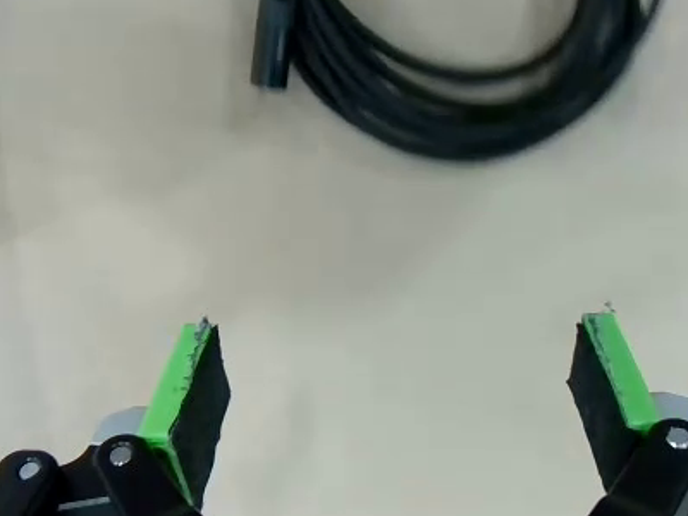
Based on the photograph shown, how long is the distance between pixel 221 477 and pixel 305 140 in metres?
0.153

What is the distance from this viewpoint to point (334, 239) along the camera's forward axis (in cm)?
23.3

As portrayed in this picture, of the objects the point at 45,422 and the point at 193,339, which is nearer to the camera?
the point at 193,339

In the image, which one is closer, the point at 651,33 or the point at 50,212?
the point at 651,33

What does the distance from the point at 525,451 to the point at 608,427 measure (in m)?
0.157

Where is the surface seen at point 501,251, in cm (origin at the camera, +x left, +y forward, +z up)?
(-6.0, 23.3, 0.2)

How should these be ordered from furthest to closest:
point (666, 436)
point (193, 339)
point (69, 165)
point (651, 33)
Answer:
1. point (69, 165)
2. point (651, 33)
3. point (193, 339)
4. point (666, 436)

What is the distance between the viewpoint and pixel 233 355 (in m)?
0.248

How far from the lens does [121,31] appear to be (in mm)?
213

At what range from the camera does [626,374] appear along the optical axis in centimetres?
11.4

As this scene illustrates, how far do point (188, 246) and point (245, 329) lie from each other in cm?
3.9

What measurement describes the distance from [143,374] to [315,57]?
5.77 inches

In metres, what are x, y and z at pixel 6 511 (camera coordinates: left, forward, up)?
(0.057, 0.087, -0.042)

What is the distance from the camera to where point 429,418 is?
254mm

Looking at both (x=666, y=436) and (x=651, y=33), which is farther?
(x=651, y=33)

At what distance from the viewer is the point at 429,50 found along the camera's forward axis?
0.698 ft

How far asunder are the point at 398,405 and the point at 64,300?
146 millimetres

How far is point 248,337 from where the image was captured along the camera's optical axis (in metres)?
0.246

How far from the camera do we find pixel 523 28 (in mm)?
209

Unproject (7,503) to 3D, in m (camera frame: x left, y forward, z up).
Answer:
(0.057, 0.089, -0.041)

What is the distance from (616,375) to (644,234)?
0.137 m

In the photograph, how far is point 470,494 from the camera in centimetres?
26.5

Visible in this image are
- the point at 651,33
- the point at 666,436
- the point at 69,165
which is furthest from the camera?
the point at 69,165
